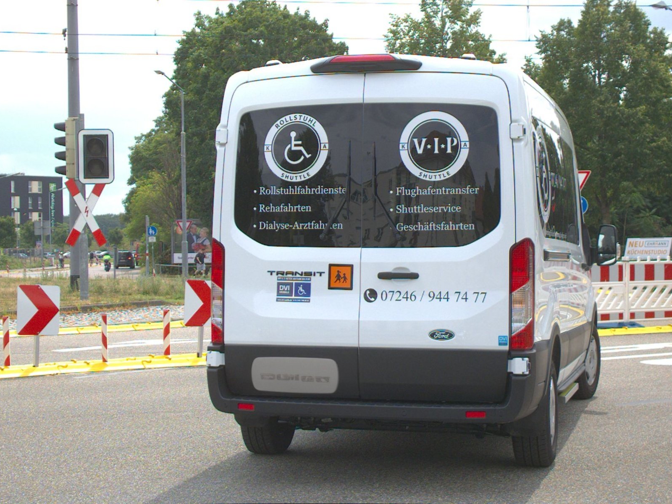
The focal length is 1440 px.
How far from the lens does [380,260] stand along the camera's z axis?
801cm

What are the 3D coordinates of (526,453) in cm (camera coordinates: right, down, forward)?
(114, 119, 862)

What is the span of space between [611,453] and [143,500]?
3.38 metres

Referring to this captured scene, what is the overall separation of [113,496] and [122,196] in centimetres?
1832

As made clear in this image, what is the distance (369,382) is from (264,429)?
3.45ft

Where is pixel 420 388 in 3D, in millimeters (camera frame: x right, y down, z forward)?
(464, 744, 7907)

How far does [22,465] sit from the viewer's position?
8.97 meters

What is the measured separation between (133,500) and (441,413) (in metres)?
1.75

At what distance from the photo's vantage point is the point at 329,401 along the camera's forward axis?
8.06 meters

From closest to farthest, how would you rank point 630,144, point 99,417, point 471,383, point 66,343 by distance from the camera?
point 471,383
point 99,417
point 66,343
point 630,144

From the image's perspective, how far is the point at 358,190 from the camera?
8097mm

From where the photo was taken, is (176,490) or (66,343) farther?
(66,343)

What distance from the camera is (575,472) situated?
8.93 m

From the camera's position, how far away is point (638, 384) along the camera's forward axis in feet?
45.9

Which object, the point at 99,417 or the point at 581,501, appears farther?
the point at 99,417

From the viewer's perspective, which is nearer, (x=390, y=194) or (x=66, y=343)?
(x=390, y=194)

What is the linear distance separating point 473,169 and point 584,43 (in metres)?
50.6

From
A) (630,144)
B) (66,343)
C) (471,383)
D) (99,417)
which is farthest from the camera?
(630,144)

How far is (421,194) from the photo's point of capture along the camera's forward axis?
7961 mm

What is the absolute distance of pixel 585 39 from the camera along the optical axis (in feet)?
191

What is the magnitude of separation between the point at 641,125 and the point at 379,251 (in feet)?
157

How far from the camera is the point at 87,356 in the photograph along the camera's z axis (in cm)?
1619

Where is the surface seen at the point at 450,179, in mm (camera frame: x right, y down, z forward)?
(636, -396, 7996)
